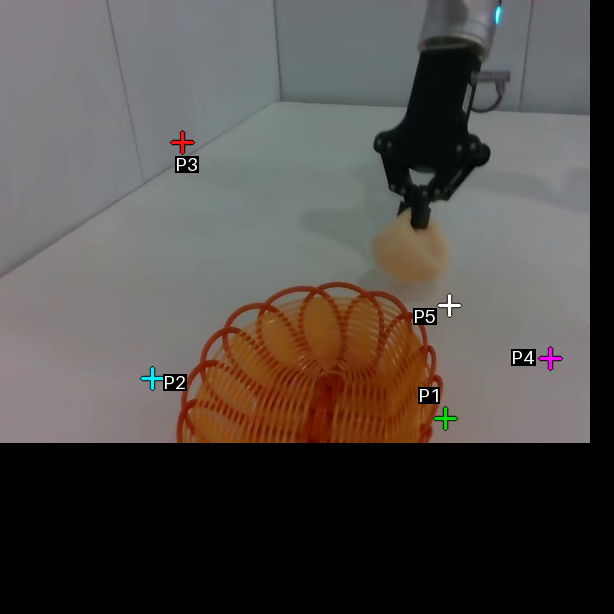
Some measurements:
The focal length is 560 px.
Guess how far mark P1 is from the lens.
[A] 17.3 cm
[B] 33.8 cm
B
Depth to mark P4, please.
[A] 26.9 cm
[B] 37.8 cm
B
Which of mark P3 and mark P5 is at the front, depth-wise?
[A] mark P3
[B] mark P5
B
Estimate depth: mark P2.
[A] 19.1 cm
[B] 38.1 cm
B
